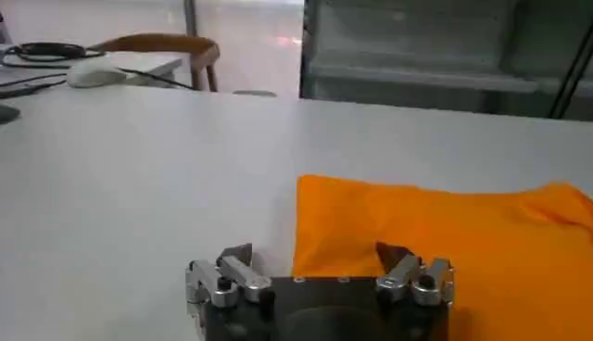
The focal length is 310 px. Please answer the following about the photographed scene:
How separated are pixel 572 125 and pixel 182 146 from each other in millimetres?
670

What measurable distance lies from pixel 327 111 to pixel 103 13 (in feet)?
6.303

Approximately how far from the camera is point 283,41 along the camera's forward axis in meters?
1.739

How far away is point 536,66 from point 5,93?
165.1 centimetres

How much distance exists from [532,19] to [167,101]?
1.506 m

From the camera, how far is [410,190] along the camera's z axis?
0.301m

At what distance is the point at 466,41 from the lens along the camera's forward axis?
1.449 m

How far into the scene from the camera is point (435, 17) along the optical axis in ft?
4.628

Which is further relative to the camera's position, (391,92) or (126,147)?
(391,92)

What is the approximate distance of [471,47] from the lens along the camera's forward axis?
146.1 centimetres

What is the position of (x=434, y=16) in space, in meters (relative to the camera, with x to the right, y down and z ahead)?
(0.634, -0.734, 1.409)

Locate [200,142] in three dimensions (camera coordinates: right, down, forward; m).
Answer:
(-0.127, -0.042, 0.401)

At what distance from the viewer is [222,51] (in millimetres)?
1811

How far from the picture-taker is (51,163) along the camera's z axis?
0.330 metres

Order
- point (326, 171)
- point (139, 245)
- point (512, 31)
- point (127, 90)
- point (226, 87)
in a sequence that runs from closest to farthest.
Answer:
point (139, 245)
point (326, 171)
point (127, 90)
point (512, 31)
point (226, 87)

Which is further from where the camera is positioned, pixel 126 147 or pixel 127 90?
pixel 127 90

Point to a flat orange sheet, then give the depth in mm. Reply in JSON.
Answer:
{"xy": [444, 241], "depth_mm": 243}

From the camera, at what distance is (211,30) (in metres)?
1.759
